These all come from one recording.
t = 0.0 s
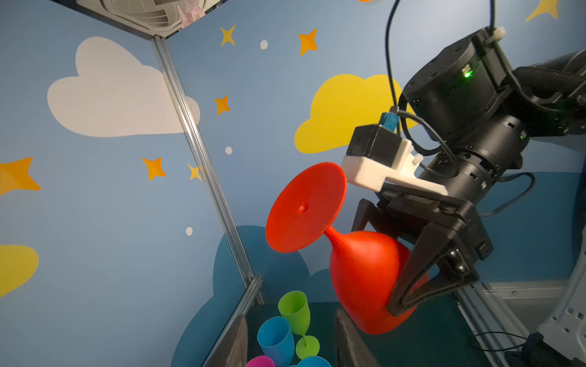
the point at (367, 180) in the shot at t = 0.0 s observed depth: 17 centimetres
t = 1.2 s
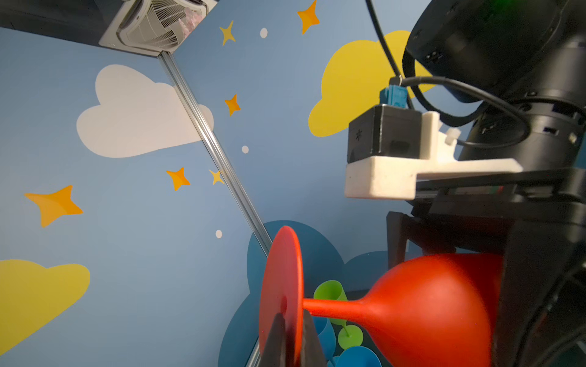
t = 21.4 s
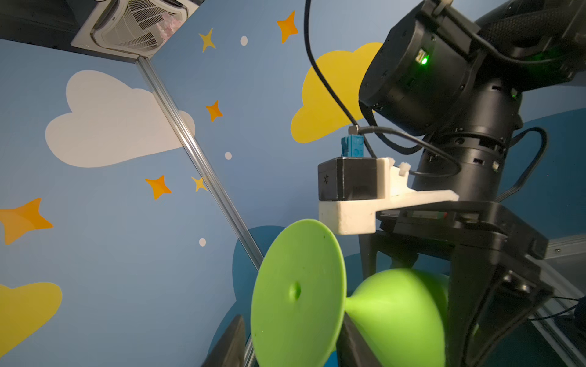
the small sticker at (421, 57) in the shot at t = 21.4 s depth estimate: 13 centimetres
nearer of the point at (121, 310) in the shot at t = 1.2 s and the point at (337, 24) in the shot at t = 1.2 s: the point at (121, 310) in the shot at t = 1.2 s
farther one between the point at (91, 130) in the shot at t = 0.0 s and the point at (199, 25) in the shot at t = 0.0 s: the point at (199, 25) in the shot at t = 0.0 s
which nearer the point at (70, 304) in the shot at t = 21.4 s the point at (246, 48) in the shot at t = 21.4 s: the point at (70, 304) in the shot at t = 21.4 s
